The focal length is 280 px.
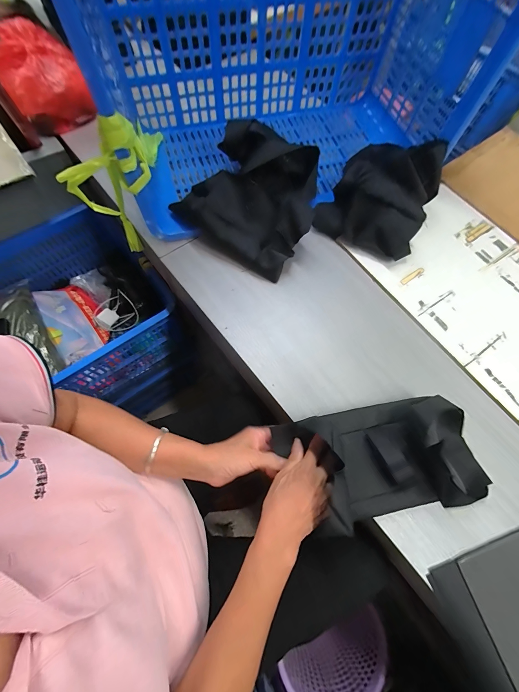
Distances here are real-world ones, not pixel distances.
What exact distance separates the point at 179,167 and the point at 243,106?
8.38 inches

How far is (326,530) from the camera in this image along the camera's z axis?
0.368m

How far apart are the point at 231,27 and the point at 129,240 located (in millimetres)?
437

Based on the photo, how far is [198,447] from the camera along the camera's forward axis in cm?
38.7

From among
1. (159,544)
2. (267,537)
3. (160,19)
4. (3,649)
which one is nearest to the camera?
(3,649)

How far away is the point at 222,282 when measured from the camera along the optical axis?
531 mm

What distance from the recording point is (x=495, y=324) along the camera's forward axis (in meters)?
0.515

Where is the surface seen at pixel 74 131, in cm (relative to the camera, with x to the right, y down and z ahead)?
(-42.7, -49.6, 65.0)

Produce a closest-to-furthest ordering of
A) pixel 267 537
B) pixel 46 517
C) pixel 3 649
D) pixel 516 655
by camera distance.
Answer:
pixel 3 649 → pixel 46 517 → pixel 267 537 → pixel 516 655

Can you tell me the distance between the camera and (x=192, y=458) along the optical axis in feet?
1.243

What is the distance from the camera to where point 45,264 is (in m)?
0.798

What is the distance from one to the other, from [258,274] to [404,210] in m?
0.288

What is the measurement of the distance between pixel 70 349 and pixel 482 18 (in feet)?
3.492

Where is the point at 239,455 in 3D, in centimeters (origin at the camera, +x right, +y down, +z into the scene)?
(-2.8, 15.2, 39.2)

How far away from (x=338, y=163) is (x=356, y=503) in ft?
2.239

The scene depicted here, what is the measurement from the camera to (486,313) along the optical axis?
0.523 meters

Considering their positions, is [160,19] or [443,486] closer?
[443,486]

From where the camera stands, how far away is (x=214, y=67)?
57.6cm

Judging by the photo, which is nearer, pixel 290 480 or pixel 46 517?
pixel 46 517

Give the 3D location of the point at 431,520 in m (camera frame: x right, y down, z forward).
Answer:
(0.249, 0.252, 0.408)

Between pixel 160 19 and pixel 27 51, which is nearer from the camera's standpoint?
pixel 160 19

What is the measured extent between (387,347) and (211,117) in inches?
25.11

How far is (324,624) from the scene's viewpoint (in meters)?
0.425
